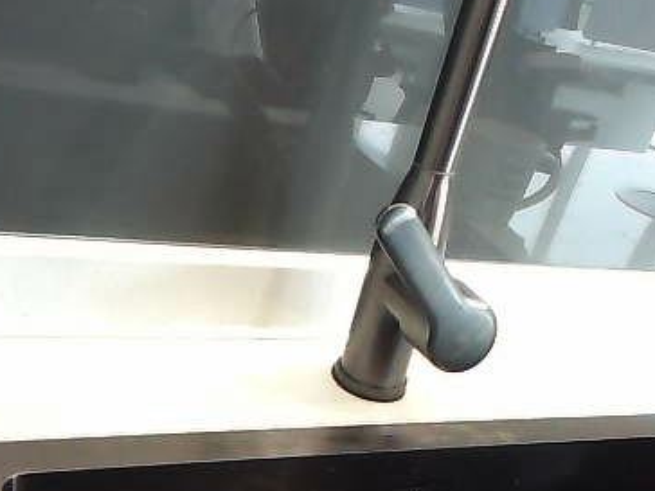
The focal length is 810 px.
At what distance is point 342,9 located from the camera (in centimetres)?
48.3

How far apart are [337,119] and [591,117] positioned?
197mm

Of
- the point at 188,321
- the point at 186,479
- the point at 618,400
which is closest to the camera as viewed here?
the point at 186,479

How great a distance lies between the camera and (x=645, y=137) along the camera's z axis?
61.8 cm

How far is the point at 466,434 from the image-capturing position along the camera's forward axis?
47.3 cm

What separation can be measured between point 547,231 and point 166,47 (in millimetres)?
318

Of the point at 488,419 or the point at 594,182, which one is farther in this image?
the point at 594,182

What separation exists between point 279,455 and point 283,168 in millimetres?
186

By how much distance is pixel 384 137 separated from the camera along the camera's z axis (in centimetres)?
52.9

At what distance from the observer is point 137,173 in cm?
47.5

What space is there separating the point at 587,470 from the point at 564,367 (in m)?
0.118

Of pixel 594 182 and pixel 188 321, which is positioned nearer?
pixel 188 321

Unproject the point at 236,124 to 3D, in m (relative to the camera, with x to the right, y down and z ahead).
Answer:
(-0.054, -0.071, 0.487)

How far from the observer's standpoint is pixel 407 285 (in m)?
0.404

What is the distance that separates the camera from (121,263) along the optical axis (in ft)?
1.573

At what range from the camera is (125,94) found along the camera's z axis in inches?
17.90

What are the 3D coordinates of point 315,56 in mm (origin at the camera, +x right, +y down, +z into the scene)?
(-7, -111, 488)

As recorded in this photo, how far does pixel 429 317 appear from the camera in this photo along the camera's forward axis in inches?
16.25

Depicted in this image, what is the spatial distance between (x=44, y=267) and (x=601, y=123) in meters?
0.394

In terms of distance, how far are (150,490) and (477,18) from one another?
0.284 metres

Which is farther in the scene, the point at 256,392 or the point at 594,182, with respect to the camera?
the point at 594,182

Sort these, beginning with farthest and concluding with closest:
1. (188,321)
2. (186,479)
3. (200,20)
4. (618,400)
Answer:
1. (618,400)
2. (188,321)
3. (200,20)
4. (186,479)

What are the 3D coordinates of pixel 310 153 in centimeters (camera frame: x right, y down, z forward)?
(-1.1, -5.7, 51.3)
